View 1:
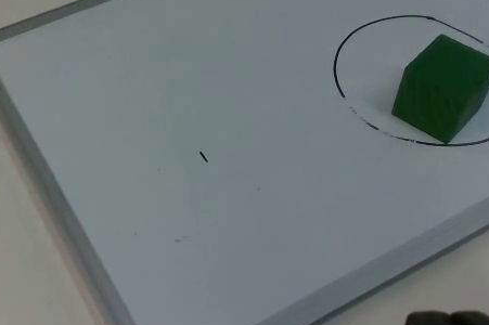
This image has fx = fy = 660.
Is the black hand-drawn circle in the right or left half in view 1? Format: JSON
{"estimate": "right"}
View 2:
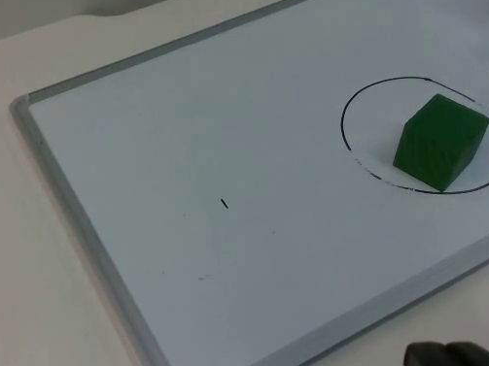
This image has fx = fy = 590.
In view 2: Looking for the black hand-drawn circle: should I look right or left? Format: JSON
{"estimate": "right"}
